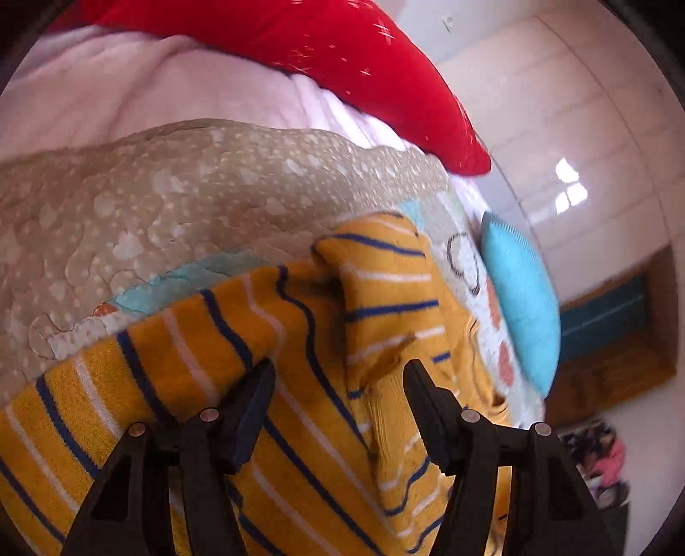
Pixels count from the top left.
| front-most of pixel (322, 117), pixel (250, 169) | pixel (250, 169) |
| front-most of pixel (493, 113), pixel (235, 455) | pixel (235, 455) |
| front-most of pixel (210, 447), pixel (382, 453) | pixel (210, 447) |
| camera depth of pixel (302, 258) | 14.6 centimeters |
